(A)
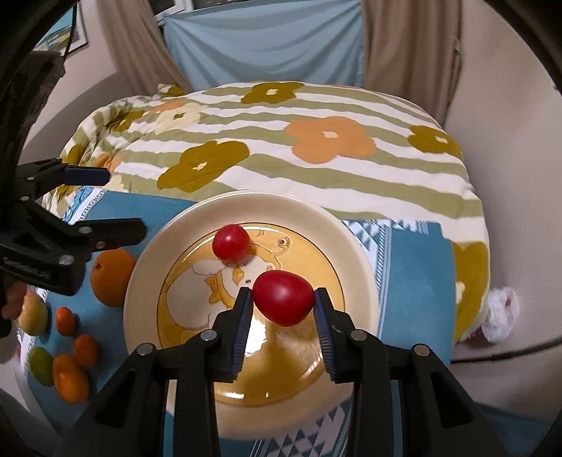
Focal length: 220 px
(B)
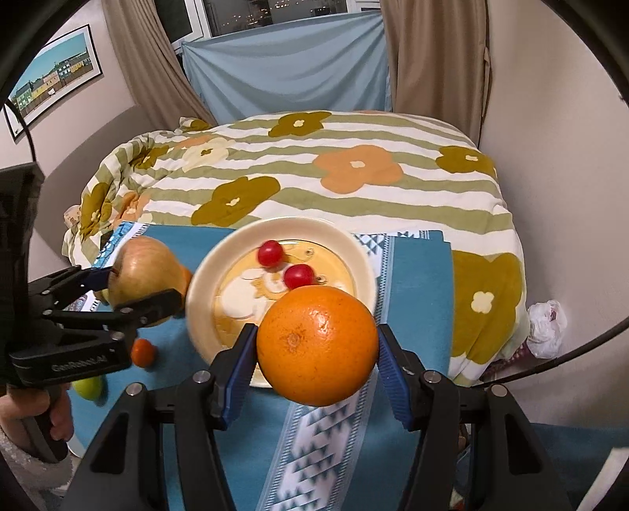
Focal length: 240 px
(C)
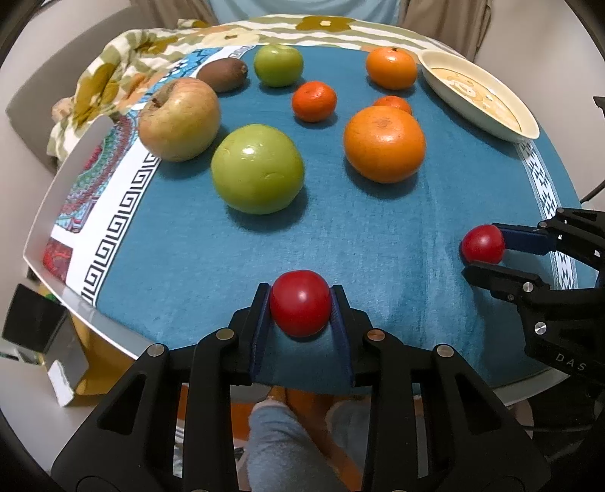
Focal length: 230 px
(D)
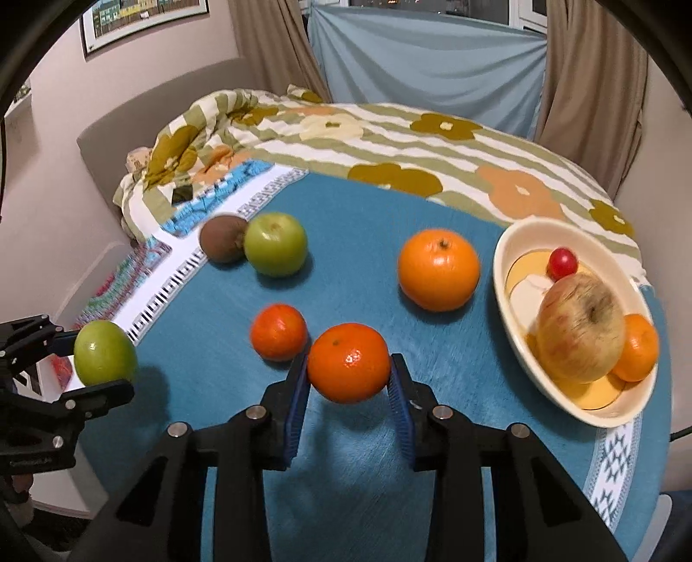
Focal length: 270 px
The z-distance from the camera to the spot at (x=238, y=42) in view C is 697 mm.
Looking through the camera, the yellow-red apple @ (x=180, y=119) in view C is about 132 mm away.
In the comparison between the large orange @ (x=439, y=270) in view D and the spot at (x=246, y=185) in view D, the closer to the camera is the large orange @ (x=439, y=270) in view D.
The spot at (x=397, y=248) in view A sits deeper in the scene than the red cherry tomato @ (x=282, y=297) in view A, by 76 mm.
